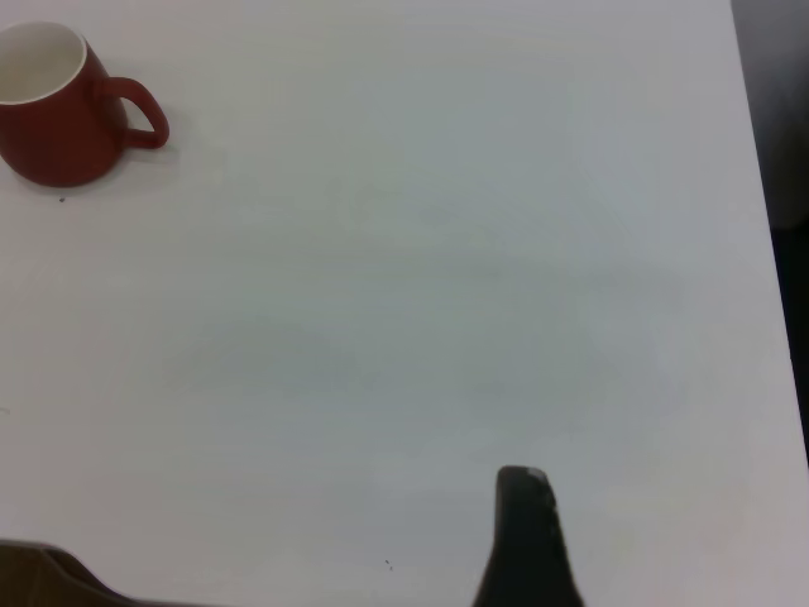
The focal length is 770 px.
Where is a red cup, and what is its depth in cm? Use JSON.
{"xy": [57, 108], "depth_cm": 50.6}
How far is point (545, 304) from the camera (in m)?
0.535
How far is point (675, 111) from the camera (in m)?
0.621
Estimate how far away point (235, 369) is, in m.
0.508
